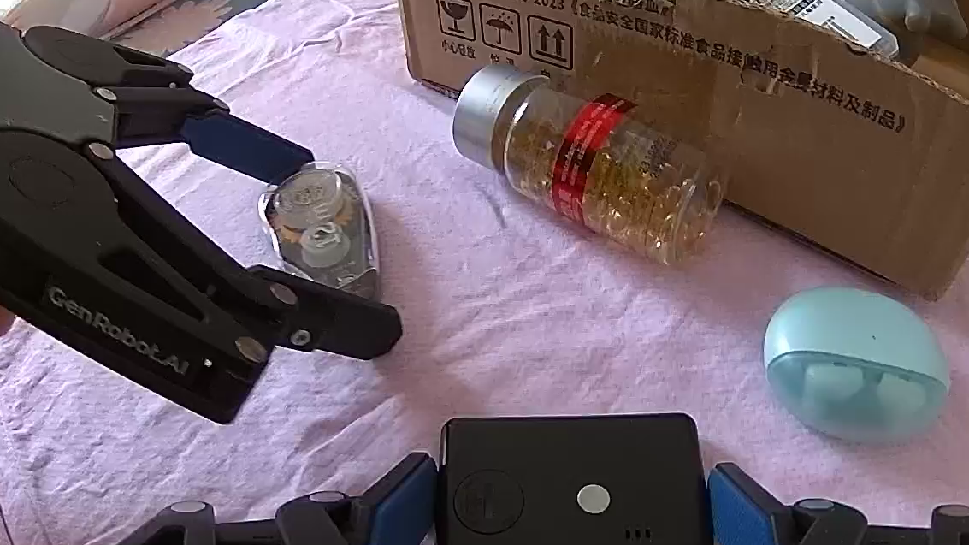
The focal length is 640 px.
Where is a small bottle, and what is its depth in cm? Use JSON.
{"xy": [635, 185], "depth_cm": 18.5}
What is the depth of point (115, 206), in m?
0.112
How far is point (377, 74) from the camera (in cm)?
28.7
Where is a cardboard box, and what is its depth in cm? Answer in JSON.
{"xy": [883, 162], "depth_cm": 17.1}
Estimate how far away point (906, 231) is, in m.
0.181
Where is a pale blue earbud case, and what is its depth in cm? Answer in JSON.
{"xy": [853, 363], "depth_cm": 16.3}
